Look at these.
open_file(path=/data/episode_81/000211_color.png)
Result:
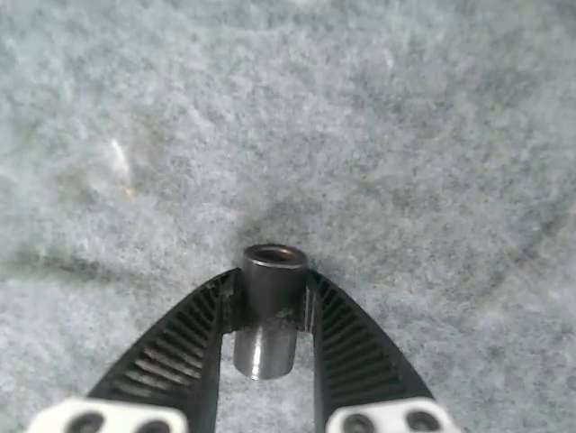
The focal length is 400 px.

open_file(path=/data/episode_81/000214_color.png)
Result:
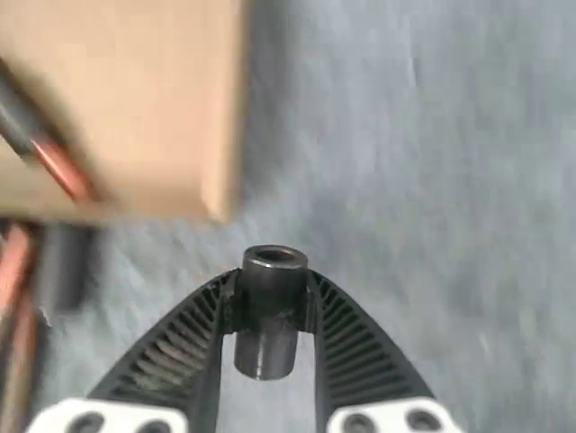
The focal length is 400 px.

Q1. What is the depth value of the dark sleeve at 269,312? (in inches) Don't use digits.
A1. Four inches

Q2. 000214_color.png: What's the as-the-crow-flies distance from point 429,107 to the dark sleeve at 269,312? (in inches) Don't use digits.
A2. Four inches

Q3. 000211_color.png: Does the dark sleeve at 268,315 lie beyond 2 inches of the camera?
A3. Yes

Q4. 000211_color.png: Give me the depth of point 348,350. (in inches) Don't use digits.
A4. Four inches

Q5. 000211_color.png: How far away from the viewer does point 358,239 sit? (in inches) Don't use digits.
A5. Five inches

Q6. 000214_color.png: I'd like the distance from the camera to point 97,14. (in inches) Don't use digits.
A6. Seven inches

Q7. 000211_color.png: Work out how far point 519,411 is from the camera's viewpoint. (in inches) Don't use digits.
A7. Five inches

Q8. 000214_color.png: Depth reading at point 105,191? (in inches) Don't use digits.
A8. Seven inches

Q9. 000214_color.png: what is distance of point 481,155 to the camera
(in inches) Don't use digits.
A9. Seven inches

